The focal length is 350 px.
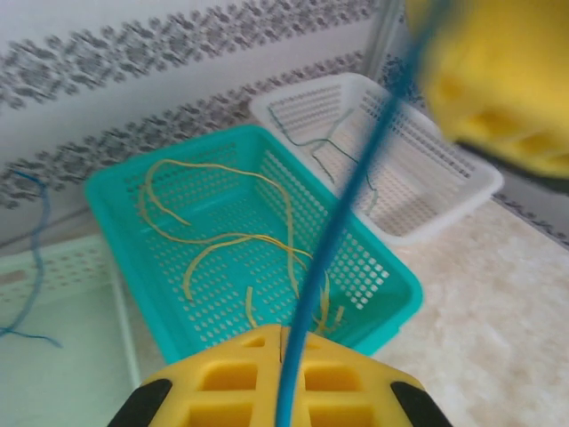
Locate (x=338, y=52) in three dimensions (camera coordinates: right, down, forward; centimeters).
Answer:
(12.2, -33.5, 71.0)

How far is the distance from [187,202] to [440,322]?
39.6 centimetres

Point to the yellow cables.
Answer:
[219,245]

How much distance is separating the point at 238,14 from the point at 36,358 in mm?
513

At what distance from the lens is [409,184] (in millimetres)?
643

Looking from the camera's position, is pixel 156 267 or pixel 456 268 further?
pixel 456 268

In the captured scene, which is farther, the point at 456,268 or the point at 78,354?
the point at 456,268

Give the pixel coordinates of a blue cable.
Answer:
(342, 218)

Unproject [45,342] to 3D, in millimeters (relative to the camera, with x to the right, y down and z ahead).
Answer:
(-264, 144, 393)

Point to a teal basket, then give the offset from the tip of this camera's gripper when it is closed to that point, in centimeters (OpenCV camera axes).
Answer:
(404, 298), offset (13.6, 5.5, 28.4)

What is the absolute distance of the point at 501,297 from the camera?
0.51m

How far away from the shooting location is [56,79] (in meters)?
0.40

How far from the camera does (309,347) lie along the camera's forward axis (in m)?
0.08

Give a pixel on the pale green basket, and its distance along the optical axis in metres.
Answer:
(53, 253), 0.380 metres

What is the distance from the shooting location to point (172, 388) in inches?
2.43

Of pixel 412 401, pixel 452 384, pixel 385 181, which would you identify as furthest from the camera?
pixel 385 181

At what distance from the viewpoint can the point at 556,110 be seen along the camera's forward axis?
6.8cm

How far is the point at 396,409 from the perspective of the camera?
0.06 metres

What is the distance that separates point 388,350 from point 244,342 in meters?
0.41

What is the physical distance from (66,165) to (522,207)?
800 millimetres

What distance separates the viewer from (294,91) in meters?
0.61
